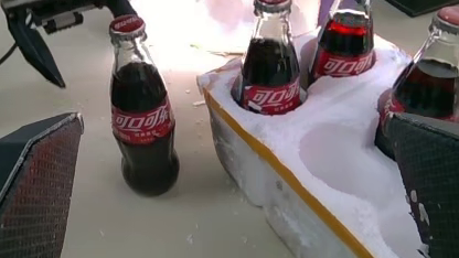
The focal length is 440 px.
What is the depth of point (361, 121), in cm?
35.2
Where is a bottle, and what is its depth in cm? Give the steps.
Location: (143, 118)
Endpoints: (111, 110), (168, 101)
Apparent span = √((168 − 111)² + (110 − 101)²) = 58 px
Real span ≈ 4.7 cm
Depth = focal length × real span / apparent span = 440 × 4.7 / 58 = 35.7 cm
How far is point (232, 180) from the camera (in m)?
0.425
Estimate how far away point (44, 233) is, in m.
0.076
